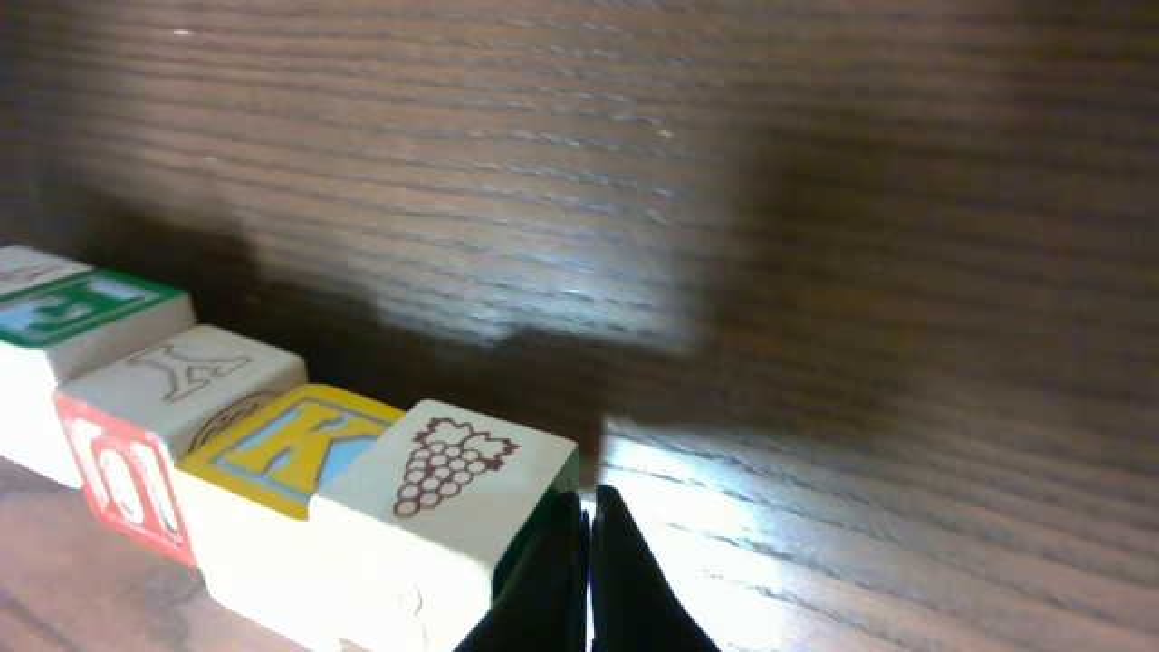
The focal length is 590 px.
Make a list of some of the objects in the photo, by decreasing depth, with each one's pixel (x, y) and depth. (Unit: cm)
wooden alphabet block: [60, 319], 11.3 cm
wooden alphabet block: [127, 422], 9.9 cm
wooden alphabet block: [243, 495], 9.2 cm
wooden alphabet block: [415, 533], 8.1 cm

